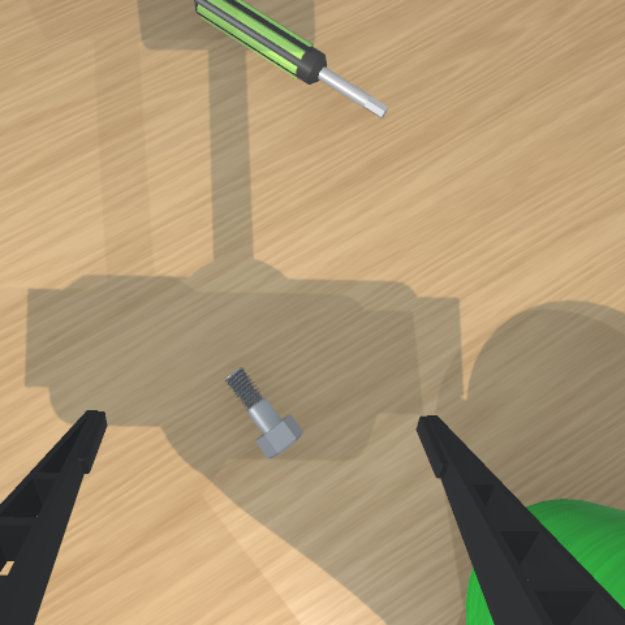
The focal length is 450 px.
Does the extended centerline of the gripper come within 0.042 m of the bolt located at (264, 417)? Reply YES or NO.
YES.

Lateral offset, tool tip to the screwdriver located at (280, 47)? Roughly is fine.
0.01 m right.

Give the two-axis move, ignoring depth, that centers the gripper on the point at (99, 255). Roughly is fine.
0.07 m left; 0.01 m up.

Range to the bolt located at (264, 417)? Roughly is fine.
0.18 m.

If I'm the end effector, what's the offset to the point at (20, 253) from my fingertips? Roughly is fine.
0.11 m left; 0.02 m up; 0.09 m forward.

